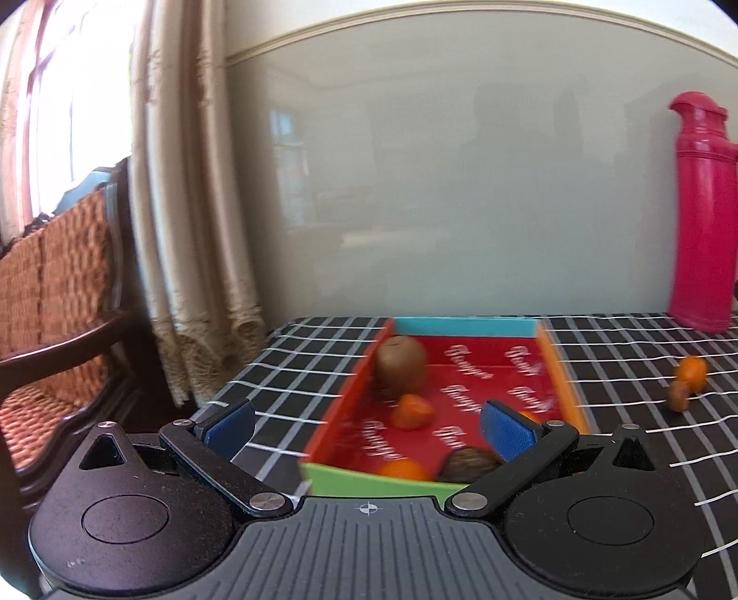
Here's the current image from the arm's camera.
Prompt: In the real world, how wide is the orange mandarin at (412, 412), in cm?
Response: My estimate is 3.5 cm.

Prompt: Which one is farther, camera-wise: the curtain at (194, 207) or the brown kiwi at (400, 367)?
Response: I'd go with the curtain.

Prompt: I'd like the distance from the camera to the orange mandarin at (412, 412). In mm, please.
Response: Approximately 280 mm.

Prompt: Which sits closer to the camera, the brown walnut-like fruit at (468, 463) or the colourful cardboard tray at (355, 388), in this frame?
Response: The brown walnut-like fruit is closer to the camera.

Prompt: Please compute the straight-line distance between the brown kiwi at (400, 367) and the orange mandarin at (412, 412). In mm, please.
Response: The distance is about 41 mm.

